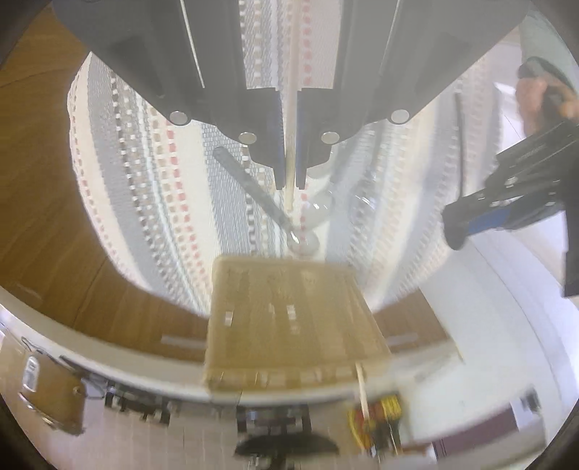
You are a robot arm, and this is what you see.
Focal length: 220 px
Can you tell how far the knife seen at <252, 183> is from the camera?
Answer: About 20.3 cm.
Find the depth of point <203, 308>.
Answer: The camera is 29.5 cm from point <203, 308>.
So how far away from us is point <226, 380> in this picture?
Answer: Somewhere near 19.1 cm.
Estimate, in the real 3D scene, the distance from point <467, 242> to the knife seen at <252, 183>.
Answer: Somewhere around 65.2 cm.
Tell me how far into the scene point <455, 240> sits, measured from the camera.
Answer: Somewhere near 13.5 cm.
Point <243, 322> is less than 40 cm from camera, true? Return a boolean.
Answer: True
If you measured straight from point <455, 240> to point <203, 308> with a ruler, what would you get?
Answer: They're about 31.5 cm apart.
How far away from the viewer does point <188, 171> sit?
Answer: Somewhere near 18.3 cm.
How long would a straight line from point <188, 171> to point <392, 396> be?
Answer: They're about 88.9 cm apart.
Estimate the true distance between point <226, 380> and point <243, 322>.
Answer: Best guess: 7.7 cm.
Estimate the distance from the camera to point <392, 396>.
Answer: The depth is 58.4 cm.
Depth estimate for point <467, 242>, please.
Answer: Maybe 51.5 cm.
